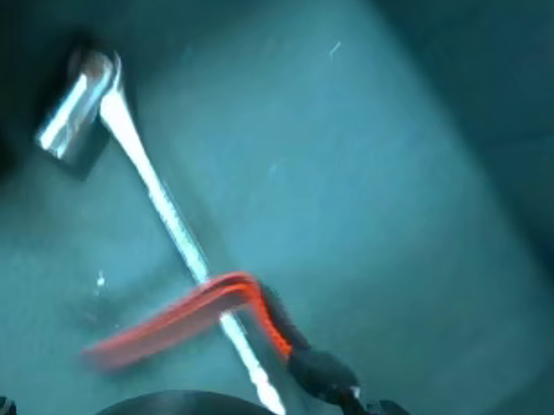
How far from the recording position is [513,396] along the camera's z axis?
0.207 m

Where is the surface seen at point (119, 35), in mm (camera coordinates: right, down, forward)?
(-50, -55, 182)

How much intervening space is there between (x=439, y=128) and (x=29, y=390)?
15.9 cm

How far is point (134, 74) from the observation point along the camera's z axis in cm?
18.2

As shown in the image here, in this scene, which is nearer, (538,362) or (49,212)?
(49,212)

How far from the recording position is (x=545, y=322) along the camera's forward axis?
211 mm

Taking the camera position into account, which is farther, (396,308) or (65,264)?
(396,308)

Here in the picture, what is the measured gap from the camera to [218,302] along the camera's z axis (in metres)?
0.189

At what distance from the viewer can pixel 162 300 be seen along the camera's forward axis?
0.610 feet

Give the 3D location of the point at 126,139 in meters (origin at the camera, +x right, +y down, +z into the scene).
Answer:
(-0.046, -0.021, 0.174)

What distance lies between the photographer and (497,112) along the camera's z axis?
0.581ft

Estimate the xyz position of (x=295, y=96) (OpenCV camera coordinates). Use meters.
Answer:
(0.005, -0.036, 0.193)

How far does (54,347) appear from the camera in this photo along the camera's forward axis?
0.180 meters

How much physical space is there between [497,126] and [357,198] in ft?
0.151

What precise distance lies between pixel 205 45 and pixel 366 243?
0.083 m

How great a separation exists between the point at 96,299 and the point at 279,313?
60mm

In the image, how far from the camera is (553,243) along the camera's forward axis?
19.4 cm

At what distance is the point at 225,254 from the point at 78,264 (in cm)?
4.8

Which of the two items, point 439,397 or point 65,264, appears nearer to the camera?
point 65,264

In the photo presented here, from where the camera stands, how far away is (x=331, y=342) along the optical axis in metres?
0.197

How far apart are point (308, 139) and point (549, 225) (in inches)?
3.02
